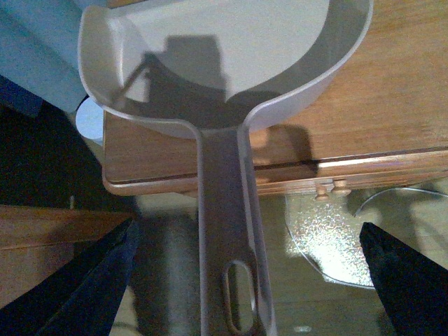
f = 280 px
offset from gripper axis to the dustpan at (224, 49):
left by 0.8 cm, then up by 4.0 cm
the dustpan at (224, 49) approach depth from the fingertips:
18.9 cm
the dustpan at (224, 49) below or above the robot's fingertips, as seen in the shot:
above
